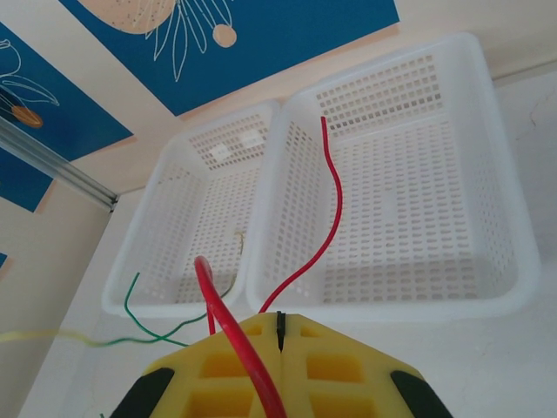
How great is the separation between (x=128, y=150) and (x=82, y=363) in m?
0.436

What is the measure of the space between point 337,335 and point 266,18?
0.486 metres

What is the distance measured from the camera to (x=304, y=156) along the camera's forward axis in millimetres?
508

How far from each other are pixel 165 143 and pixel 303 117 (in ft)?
1.104

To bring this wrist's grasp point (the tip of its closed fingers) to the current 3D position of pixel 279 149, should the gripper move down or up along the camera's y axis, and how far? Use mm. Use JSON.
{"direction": "up", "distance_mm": 116}

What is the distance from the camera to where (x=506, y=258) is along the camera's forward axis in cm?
27.9

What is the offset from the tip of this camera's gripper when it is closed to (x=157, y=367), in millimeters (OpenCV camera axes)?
(-24, -3, -29)

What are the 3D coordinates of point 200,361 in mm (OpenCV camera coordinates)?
(-15, 30, 67)

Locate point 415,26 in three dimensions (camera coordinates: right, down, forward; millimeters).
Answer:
(182, -240, 445)

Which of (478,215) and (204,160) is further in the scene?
(204,160)

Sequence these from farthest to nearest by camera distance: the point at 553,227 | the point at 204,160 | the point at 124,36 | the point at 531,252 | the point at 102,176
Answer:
1. the point at 102,176
2. the point at 204,160
3. the point at 124,36
4. the point at 553,227
5. the point at 531,252

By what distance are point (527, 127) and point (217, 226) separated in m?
0.473

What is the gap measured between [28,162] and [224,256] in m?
0.575

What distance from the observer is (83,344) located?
63.7cm

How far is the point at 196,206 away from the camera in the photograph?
26.01 inches

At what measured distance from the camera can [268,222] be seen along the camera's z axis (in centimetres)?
41.2

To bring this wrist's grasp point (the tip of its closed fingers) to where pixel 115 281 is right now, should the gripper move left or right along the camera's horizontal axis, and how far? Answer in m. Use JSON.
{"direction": "left", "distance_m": 0.246}

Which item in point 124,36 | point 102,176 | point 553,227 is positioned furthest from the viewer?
point 102,176

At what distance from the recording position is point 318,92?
509mm

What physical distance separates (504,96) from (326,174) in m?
0.258

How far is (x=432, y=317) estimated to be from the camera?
0.876ft

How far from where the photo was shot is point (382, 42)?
0.470 m

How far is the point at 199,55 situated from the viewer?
531 mm

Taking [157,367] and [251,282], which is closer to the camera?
[157,367]

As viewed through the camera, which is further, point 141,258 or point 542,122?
point 141,258

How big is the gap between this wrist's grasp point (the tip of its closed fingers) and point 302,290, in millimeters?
327

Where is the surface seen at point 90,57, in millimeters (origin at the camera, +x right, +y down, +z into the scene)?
(-308, -251, 562)
